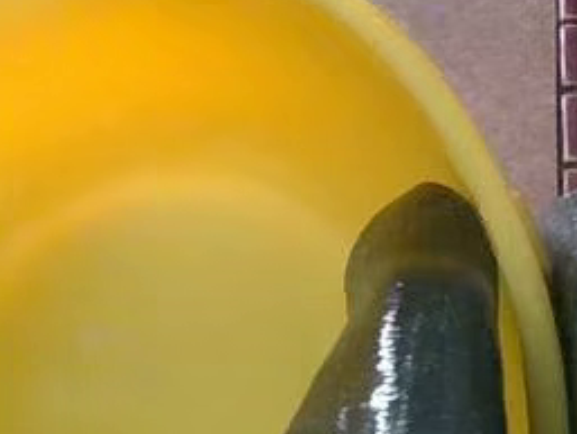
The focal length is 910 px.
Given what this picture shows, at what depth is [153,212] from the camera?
149 mm

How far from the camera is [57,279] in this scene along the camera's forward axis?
15.5 cm

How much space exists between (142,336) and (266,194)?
30mm

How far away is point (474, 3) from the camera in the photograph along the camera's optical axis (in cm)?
20.3

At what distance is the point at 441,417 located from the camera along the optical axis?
0.06m

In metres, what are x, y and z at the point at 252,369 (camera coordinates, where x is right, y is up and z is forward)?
(-0.005, -0.022, 0.136)

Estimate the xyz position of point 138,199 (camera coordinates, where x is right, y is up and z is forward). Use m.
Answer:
(-0.023, 0.003, 0.150)

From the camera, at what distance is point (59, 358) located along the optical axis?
0.15m

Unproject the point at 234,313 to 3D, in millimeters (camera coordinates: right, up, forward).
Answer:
(-8, -14, 140)

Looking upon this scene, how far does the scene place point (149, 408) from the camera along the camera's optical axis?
144 mm

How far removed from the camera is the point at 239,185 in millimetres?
141

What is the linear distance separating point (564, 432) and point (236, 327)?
0.08 m

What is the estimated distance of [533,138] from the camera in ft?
0.59

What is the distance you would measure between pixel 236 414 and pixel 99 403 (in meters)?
0.03

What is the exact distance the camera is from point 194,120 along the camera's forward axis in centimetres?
13.9
